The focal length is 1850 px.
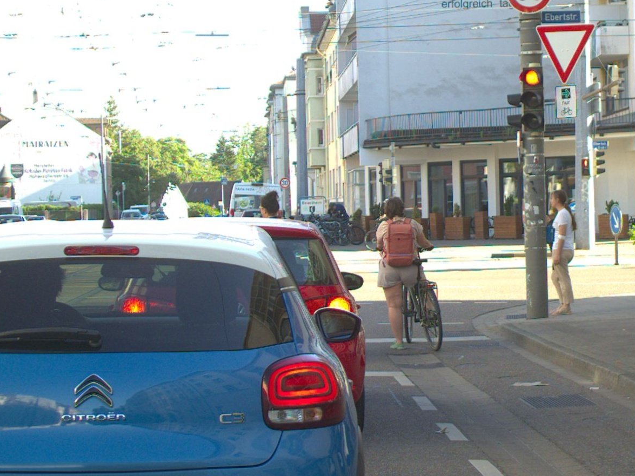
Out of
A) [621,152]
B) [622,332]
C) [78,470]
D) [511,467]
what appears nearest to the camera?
[78,470]

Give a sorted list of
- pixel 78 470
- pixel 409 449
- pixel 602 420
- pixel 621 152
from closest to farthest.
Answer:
pixel 78 470, pixel 409 449, pixel 602 420, pixel 621 152

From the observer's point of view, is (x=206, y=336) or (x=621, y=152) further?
(x=621, y=152)

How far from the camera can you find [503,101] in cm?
7398

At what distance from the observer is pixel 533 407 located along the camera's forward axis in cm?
1441

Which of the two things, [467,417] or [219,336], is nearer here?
[219,336]

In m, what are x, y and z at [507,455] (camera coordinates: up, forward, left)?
(-1.38, 11.76, -1.21)

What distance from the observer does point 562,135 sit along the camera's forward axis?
214 feet

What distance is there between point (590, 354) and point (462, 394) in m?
1.99

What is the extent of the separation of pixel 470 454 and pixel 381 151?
2463 inches

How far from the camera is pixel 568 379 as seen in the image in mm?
16525

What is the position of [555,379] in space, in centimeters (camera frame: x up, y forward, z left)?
(-126, 1656, -214)

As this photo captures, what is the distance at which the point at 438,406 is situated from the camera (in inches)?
575

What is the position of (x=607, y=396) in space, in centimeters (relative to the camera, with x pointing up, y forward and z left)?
(-127, 1486, -233)

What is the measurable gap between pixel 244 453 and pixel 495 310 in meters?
20.8

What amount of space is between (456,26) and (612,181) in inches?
410

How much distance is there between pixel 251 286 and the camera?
5.86 m

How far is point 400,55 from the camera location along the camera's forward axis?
74.0 m

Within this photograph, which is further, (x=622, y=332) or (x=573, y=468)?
(x=622, y=332)

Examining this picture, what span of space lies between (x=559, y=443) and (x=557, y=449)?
1.20 feet

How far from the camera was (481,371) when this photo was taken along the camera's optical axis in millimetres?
17830

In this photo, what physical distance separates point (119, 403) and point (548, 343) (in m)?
14.2

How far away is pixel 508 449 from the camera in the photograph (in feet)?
39.8
